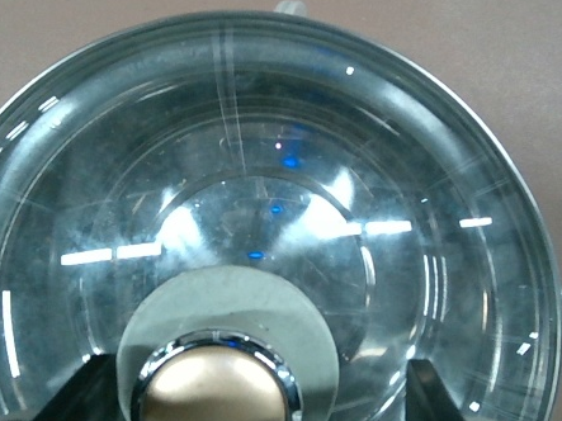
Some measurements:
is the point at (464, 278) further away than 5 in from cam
Yes
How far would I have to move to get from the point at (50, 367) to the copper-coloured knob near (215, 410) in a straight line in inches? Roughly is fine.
A string stretched from the point at (50, 367) to the copper-coloured knob near (215, 410) would measure 4 in.
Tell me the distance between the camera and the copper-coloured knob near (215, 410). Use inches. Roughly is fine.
From the viewpoint of this photo, the copper-coloured knob near (215, 410) is 5 in away.
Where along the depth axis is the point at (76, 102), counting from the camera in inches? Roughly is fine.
From where the picture was taken, the point at (76, 102) is about 7 in away.
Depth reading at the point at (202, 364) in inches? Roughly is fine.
Along the camera's viewing axis, the point at (202, 364) is 5 in out.
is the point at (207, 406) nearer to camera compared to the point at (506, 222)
Yes
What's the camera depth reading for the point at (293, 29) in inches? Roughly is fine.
The point at (293, 29) is at a depth of 7 in.
